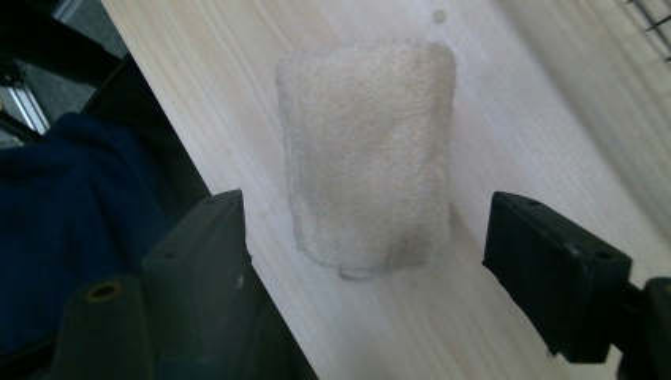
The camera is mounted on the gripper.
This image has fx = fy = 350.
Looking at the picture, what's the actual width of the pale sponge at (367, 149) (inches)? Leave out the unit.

2.2

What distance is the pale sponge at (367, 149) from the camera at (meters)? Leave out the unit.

0.111

